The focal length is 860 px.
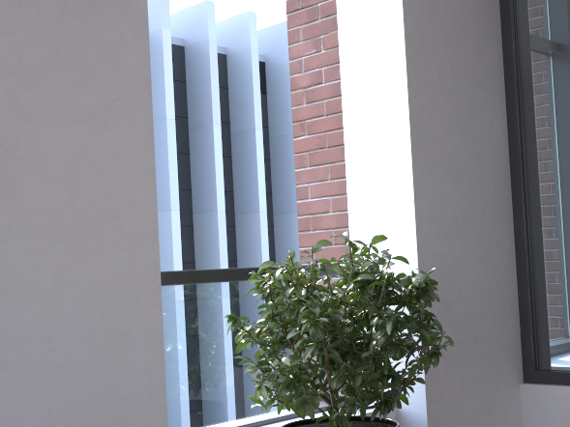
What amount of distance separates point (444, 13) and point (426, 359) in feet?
5.68

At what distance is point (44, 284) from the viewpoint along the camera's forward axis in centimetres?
226

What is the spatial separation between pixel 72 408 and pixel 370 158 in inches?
71.4

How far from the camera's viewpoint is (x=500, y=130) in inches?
158

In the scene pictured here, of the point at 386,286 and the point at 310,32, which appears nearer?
the point at 386,286

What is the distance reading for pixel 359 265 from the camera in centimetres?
287

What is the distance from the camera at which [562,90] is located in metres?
3.91

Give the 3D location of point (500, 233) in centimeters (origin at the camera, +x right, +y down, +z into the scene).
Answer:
(99, 9, 395)

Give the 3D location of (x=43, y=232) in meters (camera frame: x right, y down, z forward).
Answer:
(-0.64, 0.05, 2.27)

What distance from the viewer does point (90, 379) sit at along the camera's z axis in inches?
91.6

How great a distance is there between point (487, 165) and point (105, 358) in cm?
219

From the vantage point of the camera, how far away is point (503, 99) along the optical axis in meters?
4.07

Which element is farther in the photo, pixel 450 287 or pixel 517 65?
pixel 517 65

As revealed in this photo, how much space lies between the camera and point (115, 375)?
239 centimetres

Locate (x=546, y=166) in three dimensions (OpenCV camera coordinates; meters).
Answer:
(1.20, -0.22, 3.96)

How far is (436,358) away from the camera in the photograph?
109 inches

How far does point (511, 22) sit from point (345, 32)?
0.87 m

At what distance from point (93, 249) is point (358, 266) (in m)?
0.92

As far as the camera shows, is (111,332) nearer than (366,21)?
Yes

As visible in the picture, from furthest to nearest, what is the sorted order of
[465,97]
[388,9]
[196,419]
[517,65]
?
[517,65]
[465,97]
[388,9]
[196,419]

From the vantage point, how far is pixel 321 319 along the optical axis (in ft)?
8.47

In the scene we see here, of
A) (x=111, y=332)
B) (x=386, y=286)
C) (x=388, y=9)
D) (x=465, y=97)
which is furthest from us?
(x=465, y=97)

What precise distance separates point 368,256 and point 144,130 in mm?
819
